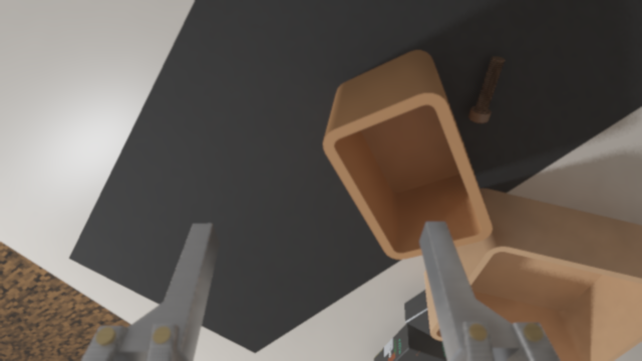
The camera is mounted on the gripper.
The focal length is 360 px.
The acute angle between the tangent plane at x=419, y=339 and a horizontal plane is 90 deg.
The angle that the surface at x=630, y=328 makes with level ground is 90 deg.
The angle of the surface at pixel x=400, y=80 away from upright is 0 deg.
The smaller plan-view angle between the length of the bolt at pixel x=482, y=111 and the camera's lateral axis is 88 deg.
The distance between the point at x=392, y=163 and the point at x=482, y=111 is 72 millimeters.
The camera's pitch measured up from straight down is 37 deg.
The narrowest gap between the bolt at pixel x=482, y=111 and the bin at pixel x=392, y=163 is 9 millimeters.
